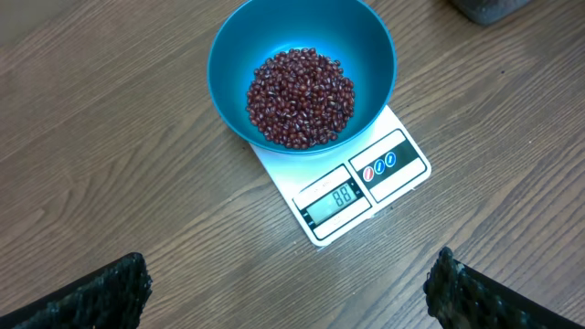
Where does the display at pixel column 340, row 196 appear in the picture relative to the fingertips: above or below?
above
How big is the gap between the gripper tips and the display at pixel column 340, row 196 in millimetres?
roughly 227 mm
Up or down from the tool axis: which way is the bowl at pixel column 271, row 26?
up
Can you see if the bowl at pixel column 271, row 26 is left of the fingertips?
yes
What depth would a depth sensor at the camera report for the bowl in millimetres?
roughly 311 mm
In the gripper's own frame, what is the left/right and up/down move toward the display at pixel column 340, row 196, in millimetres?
50 mm right and 97 mm down
